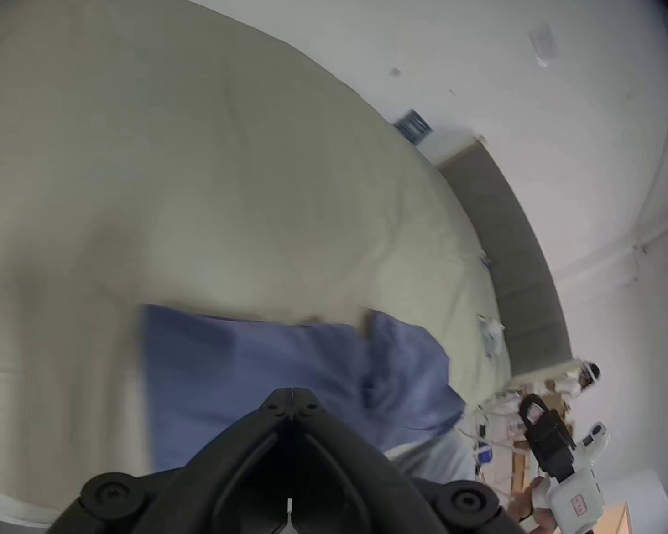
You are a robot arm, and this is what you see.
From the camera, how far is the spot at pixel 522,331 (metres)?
0.870 m.
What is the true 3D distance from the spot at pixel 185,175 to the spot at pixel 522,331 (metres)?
1.183 m.
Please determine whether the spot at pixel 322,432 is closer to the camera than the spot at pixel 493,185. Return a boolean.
True
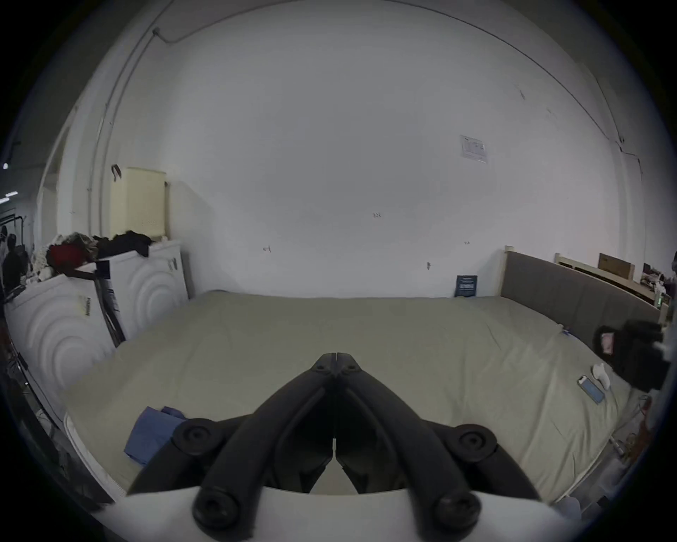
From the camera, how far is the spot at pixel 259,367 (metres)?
0.523 m.
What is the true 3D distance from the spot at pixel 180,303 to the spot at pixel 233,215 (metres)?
0.663 m.
